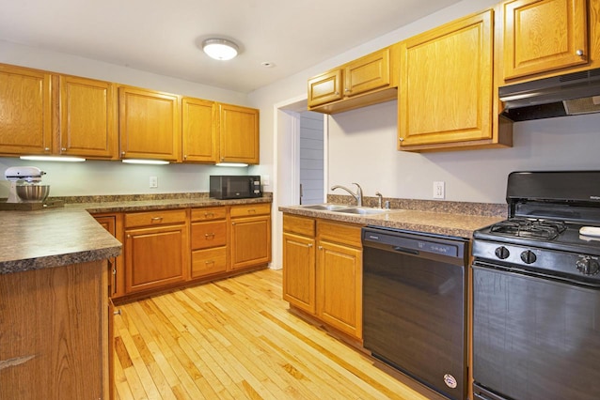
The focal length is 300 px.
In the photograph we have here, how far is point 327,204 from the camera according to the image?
2904mm

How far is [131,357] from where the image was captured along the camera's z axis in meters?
1.92

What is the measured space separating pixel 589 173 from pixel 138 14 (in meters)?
3.03

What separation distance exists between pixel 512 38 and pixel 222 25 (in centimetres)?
201

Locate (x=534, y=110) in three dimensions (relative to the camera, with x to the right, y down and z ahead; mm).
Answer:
(1297, -497, 1650)

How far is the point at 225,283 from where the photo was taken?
132 inches

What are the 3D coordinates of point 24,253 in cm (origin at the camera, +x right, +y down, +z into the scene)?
(-84, 16, 91)

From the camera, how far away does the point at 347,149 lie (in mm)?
2842

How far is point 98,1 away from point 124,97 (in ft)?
3.36

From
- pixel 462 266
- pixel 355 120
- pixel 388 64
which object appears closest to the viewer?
pixel 462 266

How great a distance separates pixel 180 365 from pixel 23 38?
119 inches

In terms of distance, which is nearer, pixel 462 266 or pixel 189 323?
pixel 462 266

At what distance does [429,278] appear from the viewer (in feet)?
5.06

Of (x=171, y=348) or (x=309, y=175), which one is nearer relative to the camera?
(x=171, y=348)

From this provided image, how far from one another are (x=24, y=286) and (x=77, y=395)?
0.41 m

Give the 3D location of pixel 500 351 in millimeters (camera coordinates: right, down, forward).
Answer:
(878, 663, 1303)

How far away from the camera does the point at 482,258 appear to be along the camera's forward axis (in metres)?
1.35

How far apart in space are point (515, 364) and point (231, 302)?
2.20m

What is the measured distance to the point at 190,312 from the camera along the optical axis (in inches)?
102

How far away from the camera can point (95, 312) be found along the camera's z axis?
1.01 m

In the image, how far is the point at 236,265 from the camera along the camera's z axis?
3517mm

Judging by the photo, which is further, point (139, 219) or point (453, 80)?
point (139, 219)

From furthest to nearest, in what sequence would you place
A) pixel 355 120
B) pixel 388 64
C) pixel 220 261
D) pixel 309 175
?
pixel 309 175
pixel 220 261
pixel 355 120
pixel 388 64
